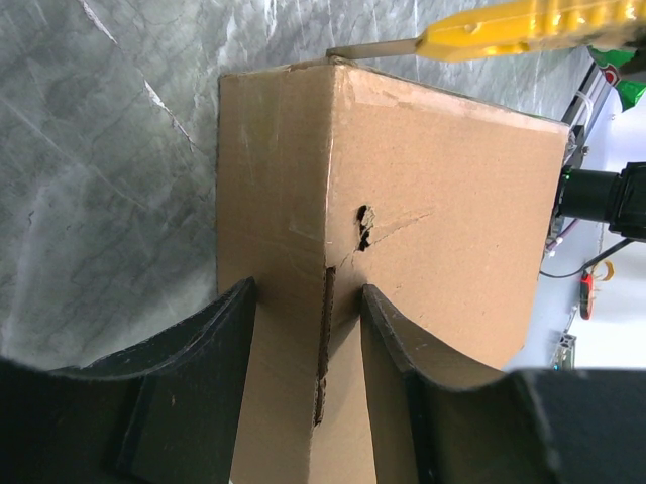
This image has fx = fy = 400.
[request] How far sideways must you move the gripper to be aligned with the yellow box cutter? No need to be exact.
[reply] 2 in right
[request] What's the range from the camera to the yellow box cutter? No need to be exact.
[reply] 3 in
